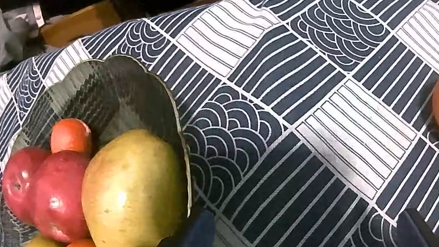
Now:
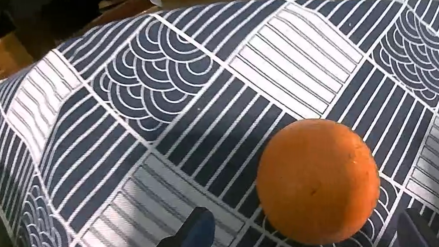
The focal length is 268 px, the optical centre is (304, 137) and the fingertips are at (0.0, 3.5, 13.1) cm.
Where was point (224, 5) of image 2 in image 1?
out of view
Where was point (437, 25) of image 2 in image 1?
out of view
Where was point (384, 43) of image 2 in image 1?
out of view
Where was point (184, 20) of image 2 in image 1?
out of view
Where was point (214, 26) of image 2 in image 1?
[383, 5]
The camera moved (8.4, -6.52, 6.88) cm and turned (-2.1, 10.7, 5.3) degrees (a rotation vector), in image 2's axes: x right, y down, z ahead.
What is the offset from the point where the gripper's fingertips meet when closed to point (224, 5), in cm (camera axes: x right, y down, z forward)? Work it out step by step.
Same point in image 1: out of view, so can't triangulate
Depth by eye ≈ 17.5 cm
Right of the camera ≈ -5.9 cm
Down from the camera ≈ -9.8 cm
From the fingertips = (right, down, depth) - fingertips = (-5.9, -9.8, 17.5) - (0.0, 3.5, 13.1) = (-5.9, -13.3, 4.4) cm
Is that point where the fingertips would close? no
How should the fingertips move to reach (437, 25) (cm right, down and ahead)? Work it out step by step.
Same point in image 1: out of view, so can't triangulate
Depth by eye ≈ 21.7 cm
Right of the camera ≈ 12.8 cm
Down from the camera ≈ -10.7 cm
From the fingertips = (right, down, depth) - fingertips = (12.8, -10.7, 21.7) - (0.0, 3.5, 13.1) = (12.8, -14.2, 8.6) cm
Is that point where the fingertips would close? no
